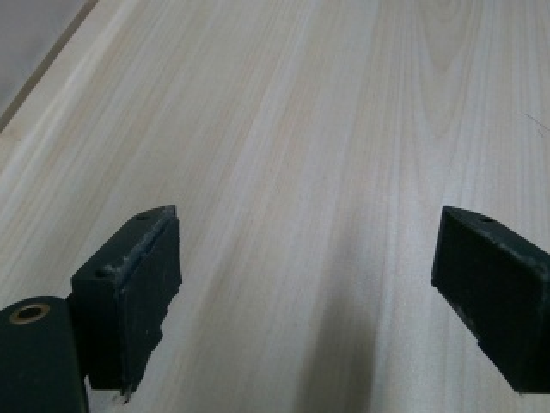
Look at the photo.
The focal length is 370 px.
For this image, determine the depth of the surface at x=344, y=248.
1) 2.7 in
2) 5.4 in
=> 2)
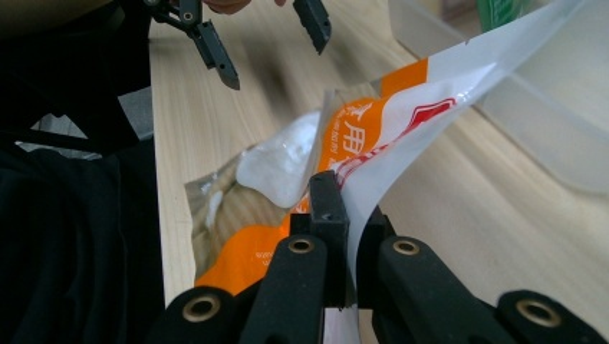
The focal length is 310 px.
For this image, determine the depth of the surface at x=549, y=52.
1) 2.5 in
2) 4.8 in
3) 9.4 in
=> 3)
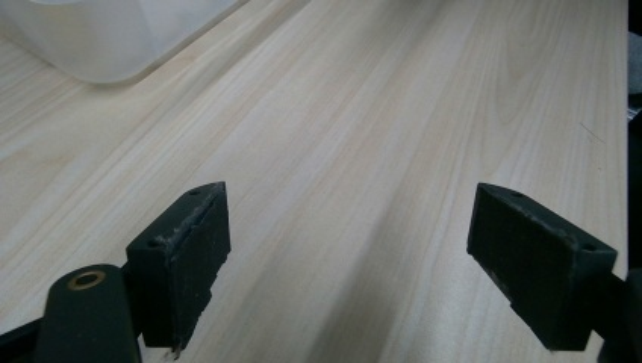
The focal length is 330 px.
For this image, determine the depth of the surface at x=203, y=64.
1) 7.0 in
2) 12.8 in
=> 1)
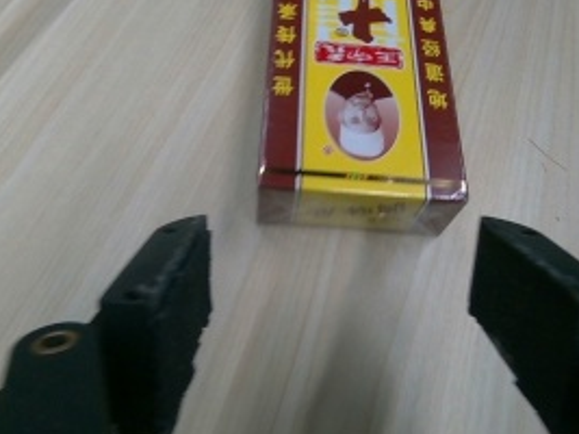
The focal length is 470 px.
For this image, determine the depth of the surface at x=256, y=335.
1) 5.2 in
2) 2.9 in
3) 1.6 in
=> 1)
